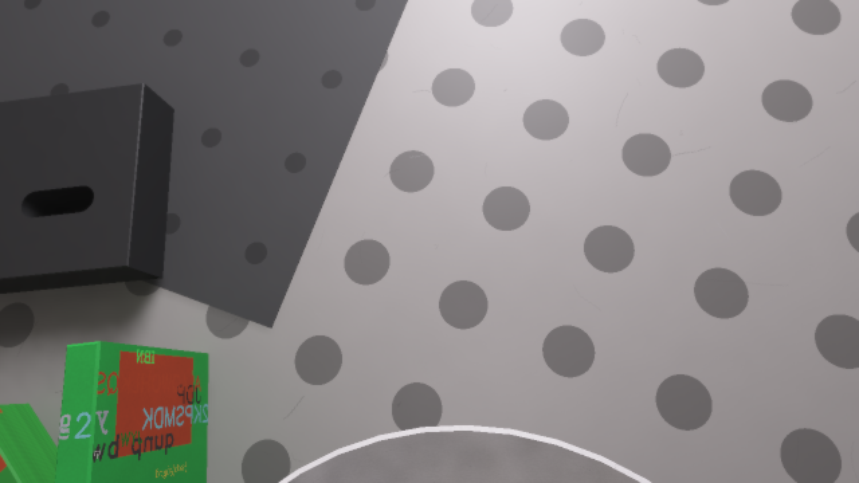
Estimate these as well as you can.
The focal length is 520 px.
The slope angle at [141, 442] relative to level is 90°.
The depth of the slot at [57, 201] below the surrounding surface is 2.3 centimetres.
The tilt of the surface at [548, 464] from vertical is 33°.
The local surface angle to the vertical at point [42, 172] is 90°.
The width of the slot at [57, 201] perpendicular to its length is 1.3 centimetres.
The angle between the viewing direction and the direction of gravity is 17°.
